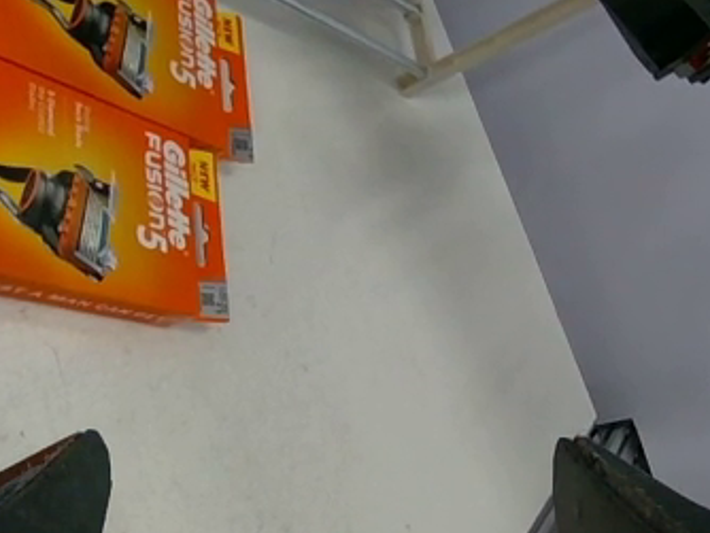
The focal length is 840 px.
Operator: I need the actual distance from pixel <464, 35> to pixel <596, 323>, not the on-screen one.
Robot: About 331mm.
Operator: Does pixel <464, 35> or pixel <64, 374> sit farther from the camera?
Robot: Looks like pixel <464, 35>.
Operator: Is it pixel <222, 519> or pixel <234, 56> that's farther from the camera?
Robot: The more distant is pixel <234, 56>.
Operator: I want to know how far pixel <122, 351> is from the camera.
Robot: Maybe 398mm.
